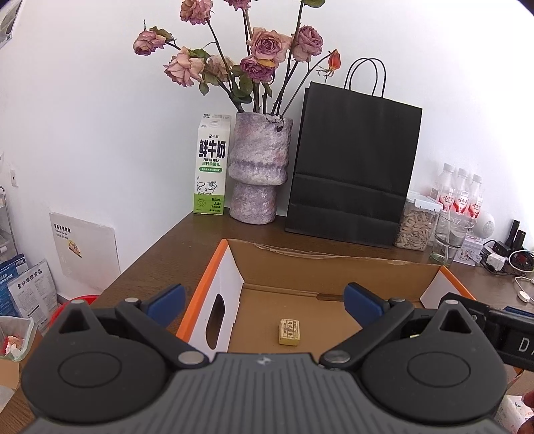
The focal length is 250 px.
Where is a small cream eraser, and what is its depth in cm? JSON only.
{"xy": [290, 327], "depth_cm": 26.1}
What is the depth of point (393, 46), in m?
0.455
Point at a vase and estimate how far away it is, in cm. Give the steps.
Location: (258, 160)
Edges: (228, 165), (286, 172)
Apparent span = √((286 - 228)² + (172 - 165)²) = 58 px
Real span ≈ 12.5 cm
Depth = focal length · real span / apparent span = 250 · 12.5 / 58 = 53.9 cm
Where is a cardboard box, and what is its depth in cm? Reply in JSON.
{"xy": [251, 285], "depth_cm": 33.5}
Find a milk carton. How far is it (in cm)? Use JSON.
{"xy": [214, 130], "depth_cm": 51.4}
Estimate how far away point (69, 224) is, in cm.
78.8
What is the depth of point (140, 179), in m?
0.682
